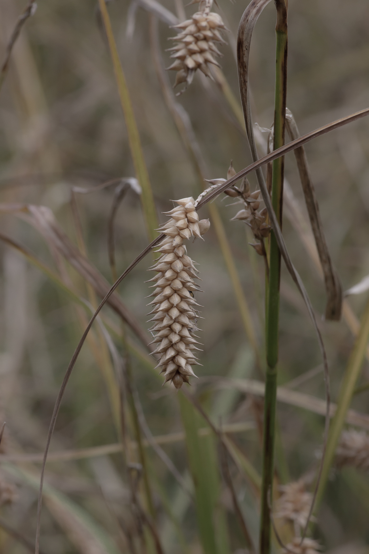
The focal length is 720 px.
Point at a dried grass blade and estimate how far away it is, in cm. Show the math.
Location: (202, 173)
Edge pixels: (152, 15), (260, 372)
Size in the image = √((260 - 152)² + (372 - 15)²) = 373 px
Real size ≈ 9.5 cm
Distance from the camera = focal length · real size / size in the image = 720 · 9.5 / 373 = 18.3 cm
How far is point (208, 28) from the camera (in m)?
0.13
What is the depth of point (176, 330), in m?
0.10
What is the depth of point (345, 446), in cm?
16.9
